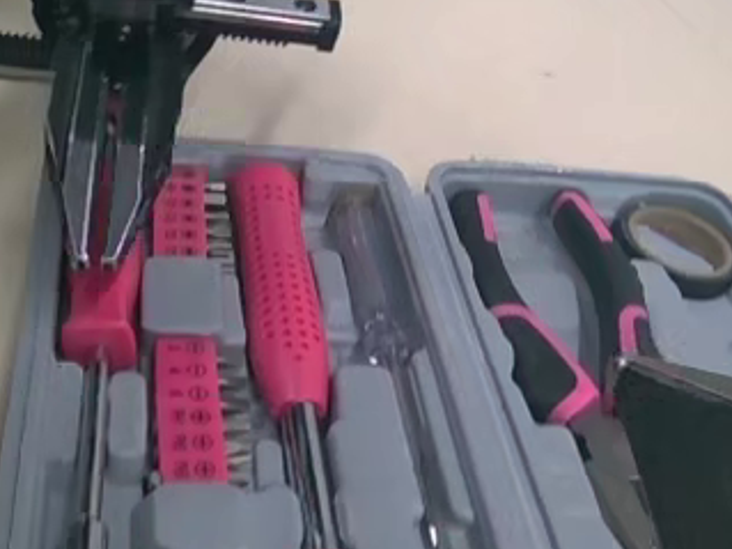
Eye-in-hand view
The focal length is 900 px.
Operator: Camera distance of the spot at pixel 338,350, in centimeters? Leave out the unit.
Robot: 24.8
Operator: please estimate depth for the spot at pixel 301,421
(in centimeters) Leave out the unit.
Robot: 22.0
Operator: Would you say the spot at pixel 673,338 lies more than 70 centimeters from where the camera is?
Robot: No.
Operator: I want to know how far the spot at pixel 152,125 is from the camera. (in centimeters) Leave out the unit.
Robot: 23.9
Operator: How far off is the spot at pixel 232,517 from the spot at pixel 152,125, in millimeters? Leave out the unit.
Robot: 108
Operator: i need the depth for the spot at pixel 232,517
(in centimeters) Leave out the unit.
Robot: 19.3
